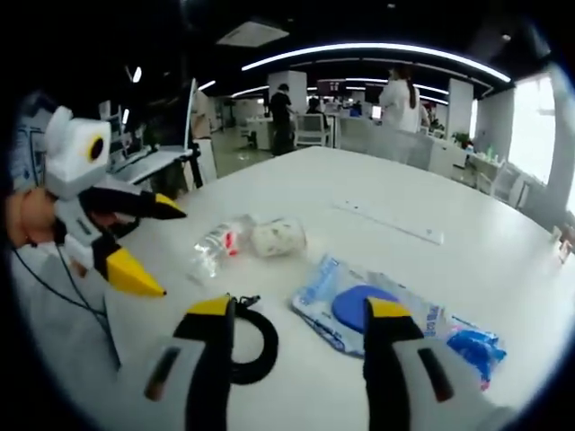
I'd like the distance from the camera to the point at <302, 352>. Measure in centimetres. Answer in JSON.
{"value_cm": 18.7}
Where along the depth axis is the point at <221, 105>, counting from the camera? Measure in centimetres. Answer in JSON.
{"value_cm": 485.8}
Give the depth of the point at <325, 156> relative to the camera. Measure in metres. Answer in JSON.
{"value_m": 0.895}
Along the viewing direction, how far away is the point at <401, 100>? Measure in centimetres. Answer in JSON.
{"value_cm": 127.3}
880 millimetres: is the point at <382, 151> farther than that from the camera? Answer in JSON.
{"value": true}
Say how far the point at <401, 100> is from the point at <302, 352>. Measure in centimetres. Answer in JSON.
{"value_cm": 190.7}
